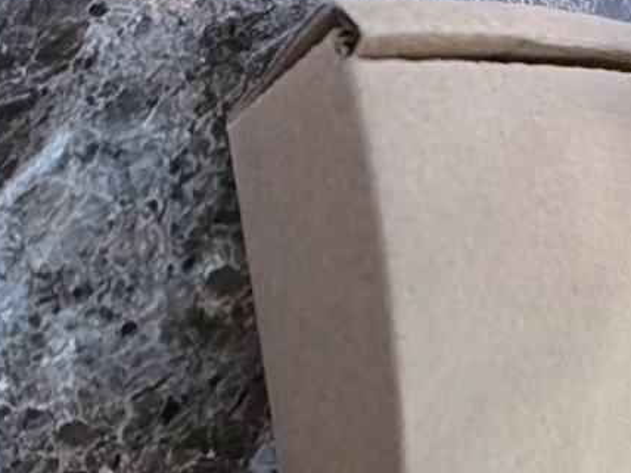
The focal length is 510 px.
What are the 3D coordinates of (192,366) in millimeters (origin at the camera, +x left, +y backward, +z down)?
(22, -88, 24)

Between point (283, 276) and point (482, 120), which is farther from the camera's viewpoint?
point (283, 276)

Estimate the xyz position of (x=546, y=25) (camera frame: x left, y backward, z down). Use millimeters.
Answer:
(-29, -55, -26)

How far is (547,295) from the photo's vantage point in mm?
55

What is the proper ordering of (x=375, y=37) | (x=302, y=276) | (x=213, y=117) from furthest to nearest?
1. (x=213, y=117)
2. (x=302, y=276)
3. (x=375, y=37)

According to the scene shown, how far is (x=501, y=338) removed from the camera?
2.07 inches

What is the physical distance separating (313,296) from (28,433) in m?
0.059

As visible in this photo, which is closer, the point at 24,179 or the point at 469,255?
the point at 469,255

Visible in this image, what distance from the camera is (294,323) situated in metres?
0.075

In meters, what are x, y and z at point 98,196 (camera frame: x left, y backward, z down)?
(0.037, -0.082, -0.007)

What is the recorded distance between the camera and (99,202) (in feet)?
0.269

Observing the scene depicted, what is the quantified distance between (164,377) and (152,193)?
33 millimetres

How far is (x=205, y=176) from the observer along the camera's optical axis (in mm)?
89

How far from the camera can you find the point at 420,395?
1.96 inches

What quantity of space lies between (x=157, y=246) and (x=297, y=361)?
3.2cm

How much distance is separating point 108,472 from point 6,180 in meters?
0.057

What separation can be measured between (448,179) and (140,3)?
6.8cm

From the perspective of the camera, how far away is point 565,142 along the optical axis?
0.056 m

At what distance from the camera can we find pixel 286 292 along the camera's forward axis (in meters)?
0.076

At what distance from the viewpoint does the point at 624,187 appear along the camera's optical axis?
0.195 ft

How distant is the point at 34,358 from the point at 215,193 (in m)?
0.045

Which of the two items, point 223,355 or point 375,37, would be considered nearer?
point 375,37

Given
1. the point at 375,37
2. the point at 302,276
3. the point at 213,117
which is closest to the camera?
the point at 375,37
